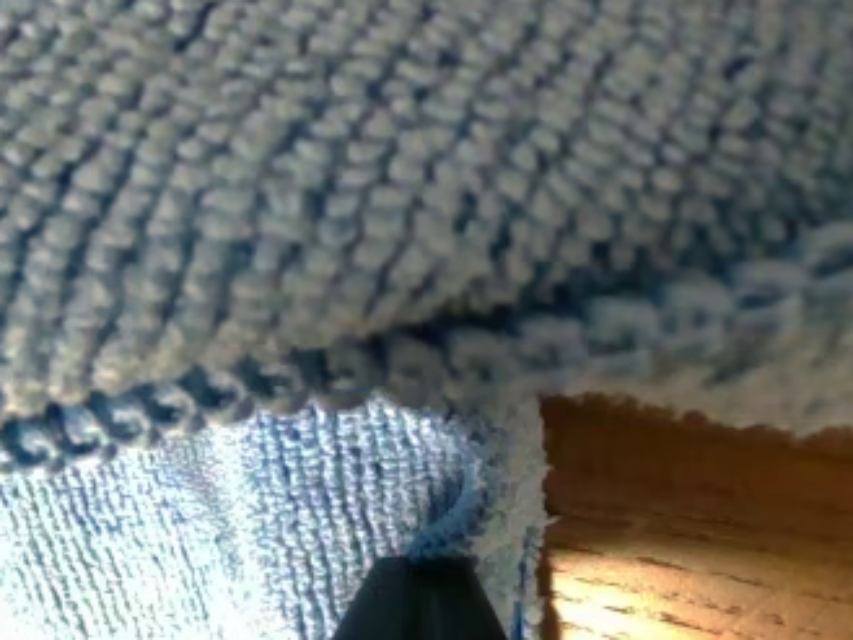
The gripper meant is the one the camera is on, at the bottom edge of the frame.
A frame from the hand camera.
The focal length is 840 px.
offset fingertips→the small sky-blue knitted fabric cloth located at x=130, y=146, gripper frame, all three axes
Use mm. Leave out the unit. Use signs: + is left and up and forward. 12, 63, -37
